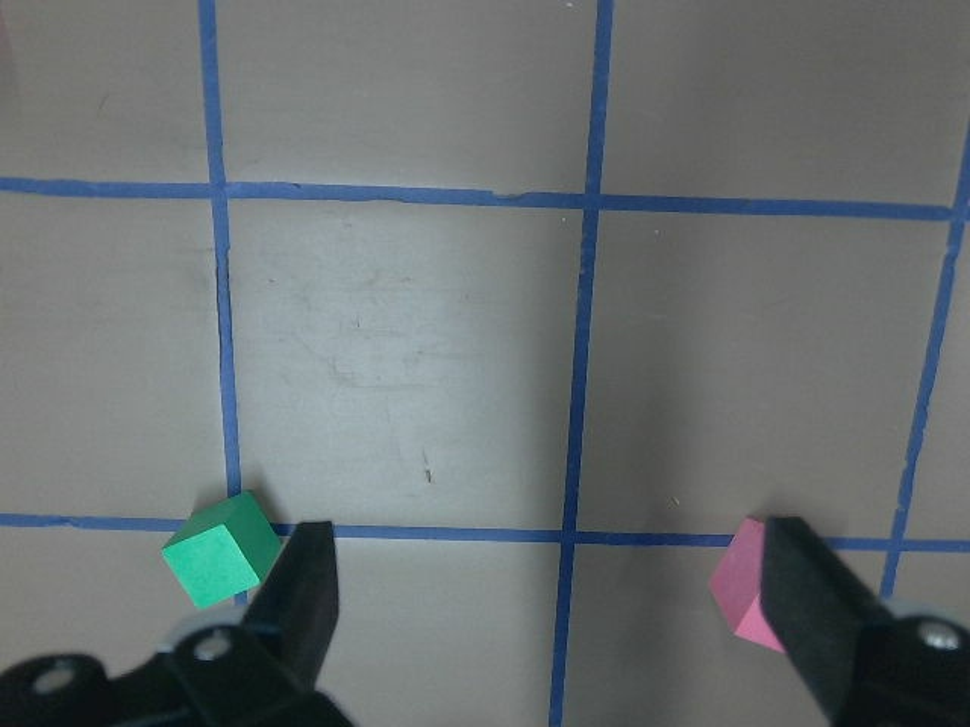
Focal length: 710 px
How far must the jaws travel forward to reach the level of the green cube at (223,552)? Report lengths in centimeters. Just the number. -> 27.1
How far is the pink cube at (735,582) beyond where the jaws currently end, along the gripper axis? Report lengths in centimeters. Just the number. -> 30.6
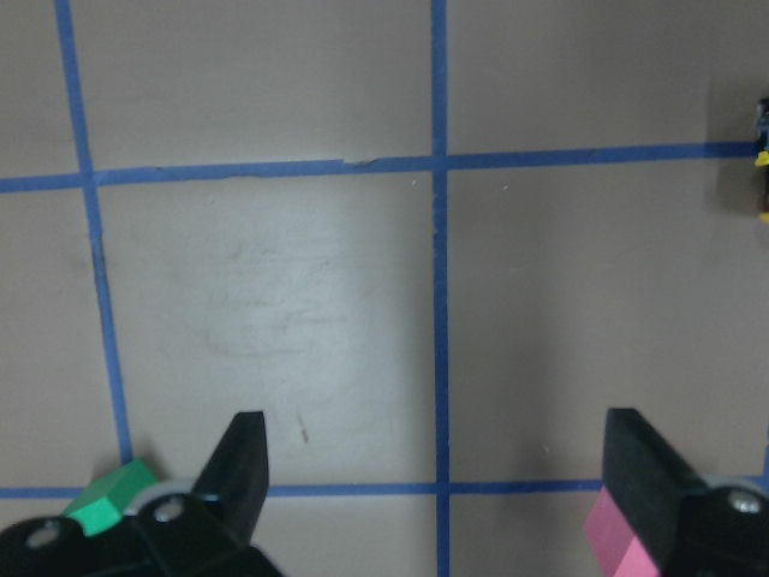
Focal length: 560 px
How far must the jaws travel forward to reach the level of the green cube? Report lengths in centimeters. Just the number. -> 18.8
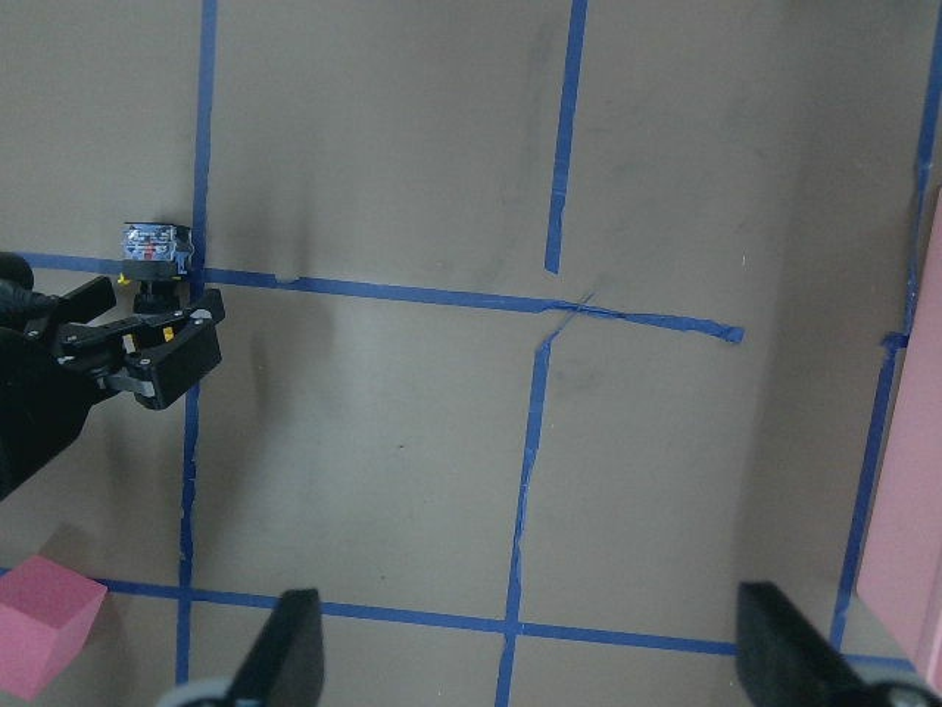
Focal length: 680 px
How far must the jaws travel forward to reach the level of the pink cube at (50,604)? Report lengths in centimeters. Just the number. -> 29.2
